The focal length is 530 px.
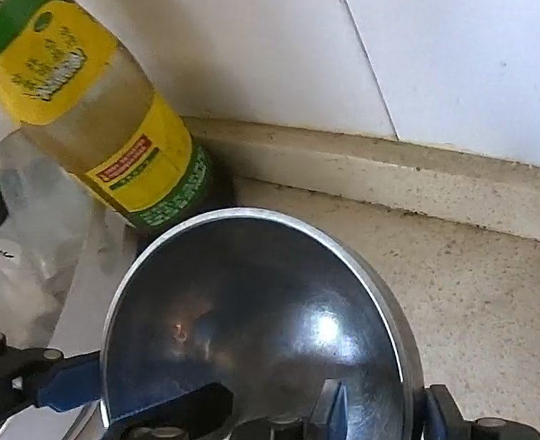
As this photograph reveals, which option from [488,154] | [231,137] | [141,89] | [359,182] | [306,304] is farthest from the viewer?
[231,137]

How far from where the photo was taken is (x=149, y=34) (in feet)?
0.953

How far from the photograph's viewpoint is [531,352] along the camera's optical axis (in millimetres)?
221

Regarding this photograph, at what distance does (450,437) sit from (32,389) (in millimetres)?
141

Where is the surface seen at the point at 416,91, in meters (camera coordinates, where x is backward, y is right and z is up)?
(-0.229, 0.064, 0.058)

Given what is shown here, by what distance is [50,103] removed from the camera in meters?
0.234

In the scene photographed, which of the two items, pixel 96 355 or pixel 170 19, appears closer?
pixel 96 355

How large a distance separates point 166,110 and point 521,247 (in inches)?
7.98

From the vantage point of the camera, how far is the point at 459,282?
0.256 metres

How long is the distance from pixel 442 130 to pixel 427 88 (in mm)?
28

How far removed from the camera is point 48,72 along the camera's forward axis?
225 mm

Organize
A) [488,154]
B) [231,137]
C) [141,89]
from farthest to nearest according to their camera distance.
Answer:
[231,137], [141,89], [488,154]

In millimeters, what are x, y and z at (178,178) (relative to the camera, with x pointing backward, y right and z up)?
(-298, -52, 24)

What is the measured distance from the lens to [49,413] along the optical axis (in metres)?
0.282

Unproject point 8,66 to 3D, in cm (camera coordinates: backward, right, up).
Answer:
(-21.7, -12.2, 7.1)

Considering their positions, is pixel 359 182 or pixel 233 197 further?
pixel 233 197

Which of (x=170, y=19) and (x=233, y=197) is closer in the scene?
(x=170, y=19)

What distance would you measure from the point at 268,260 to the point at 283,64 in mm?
126

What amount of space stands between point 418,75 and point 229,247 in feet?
0.374

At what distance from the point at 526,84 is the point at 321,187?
150 mm

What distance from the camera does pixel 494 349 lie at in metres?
0.230

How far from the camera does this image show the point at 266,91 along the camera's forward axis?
28.8 cm

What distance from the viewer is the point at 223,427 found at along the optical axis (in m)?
0.178
